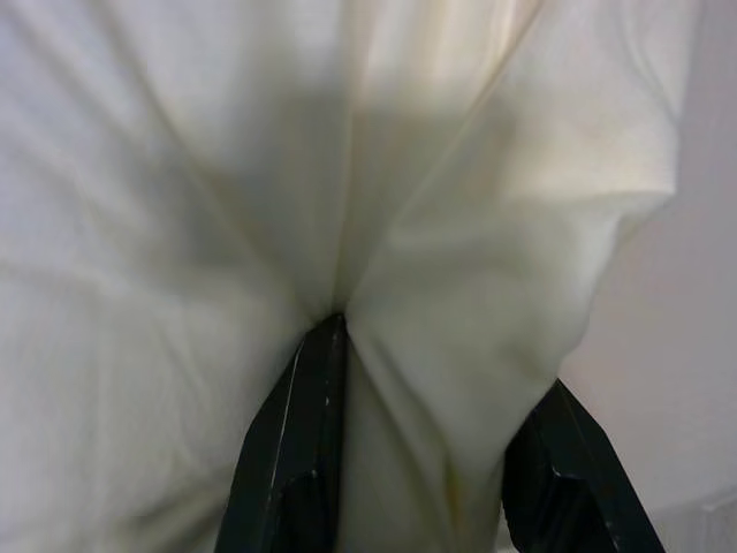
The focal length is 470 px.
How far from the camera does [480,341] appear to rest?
76 mm

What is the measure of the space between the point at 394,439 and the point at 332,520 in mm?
16

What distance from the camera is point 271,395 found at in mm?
74

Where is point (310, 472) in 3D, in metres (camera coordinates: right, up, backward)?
(-0.008, -0.028, -0.066)

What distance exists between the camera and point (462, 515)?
76 millimetres

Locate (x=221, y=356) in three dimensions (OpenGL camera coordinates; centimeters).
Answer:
(-2.7, -1.5, -8.6)

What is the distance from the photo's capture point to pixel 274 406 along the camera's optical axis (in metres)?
0.073

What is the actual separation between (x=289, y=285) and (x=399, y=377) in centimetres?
3.0

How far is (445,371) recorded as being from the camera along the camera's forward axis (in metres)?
0.077

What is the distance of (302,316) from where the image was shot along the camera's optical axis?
95 millimetres

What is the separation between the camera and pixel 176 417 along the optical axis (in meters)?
0.082

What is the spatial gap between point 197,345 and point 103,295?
0.018 metres

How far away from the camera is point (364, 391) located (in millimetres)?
82

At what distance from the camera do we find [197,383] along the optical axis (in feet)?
0.274

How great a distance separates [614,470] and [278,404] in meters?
0.050

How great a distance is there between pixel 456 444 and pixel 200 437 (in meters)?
0.045

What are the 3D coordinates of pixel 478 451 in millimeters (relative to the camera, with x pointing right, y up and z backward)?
(17, -28, -74)

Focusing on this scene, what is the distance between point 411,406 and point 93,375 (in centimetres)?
5.3
